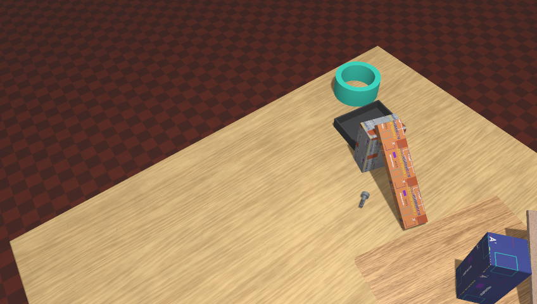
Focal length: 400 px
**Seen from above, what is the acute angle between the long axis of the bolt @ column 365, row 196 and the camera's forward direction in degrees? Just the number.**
30

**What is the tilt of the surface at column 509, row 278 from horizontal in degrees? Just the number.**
90

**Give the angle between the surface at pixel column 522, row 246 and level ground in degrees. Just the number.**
0

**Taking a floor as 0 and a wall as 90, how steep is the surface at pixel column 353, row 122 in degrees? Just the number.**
0

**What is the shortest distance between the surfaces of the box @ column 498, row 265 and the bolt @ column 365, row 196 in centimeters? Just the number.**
18

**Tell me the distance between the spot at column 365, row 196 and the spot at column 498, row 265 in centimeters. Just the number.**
26

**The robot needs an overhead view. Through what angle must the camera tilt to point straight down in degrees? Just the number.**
38

